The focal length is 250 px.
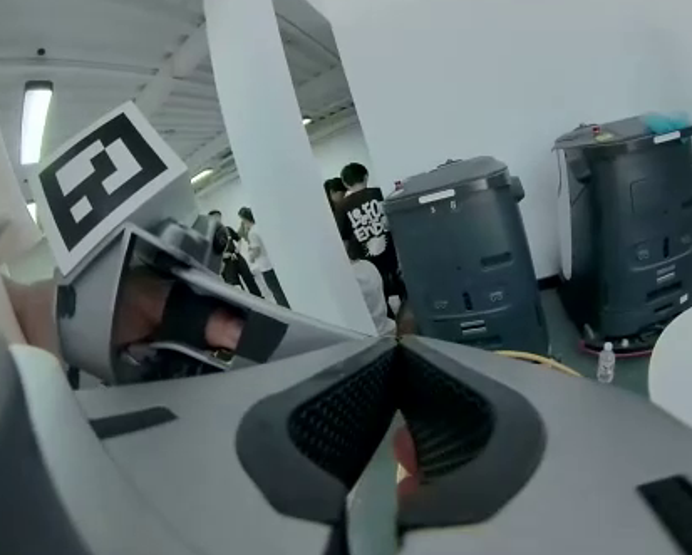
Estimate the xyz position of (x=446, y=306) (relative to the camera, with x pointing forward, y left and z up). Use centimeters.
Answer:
(109.2, -44.0, -14.1)

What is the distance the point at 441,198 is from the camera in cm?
89.2

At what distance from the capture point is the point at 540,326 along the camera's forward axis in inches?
38.47

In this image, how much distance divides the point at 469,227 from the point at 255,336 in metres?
0.965

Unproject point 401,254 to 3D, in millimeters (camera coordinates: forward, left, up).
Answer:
(1086, -237, 98)

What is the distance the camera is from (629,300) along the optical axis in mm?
761

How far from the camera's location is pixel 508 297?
3.107ft

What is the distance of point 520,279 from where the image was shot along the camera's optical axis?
90.0cm

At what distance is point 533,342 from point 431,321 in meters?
0.499

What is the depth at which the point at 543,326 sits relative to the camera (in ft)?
3.249

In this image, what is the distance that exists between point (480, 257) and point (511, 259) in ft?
0.436

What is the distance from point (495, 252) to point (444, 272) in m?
0.228

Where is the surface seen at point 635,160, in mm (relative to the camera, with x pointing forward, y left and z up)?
(513, -1116, 391)

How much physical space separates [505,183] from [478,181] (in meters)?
0.123

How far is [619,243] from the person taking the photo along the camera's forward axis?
0.709 metres

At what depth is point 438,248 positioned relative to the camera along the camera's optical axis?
0.994 meters

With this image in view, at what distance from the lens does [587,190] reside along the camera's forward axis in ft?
2.526
